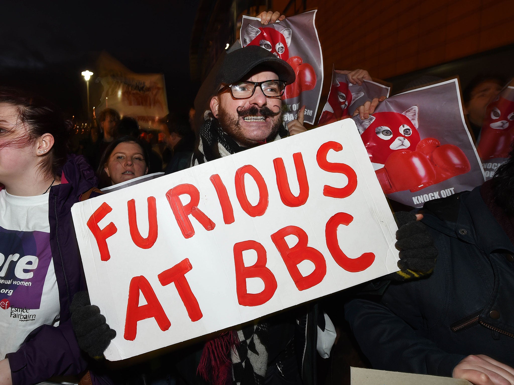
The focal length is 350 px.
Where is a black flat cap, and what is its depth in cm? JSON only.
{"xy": [250, 62], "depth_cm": 76.2}
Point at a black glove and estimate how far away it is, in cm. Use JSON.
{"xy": [413, 248], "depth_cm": 59.2}
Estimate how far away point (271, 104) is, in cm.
79.7
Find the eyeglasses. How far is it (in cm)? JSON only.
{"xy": [252, 86], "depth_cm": 79.3}
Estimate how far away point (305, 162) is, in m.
0.63
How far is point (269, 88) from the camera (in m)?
0.80
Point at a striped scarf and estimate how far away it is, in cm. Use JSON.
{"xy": [218, 142], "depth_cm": 83.9}
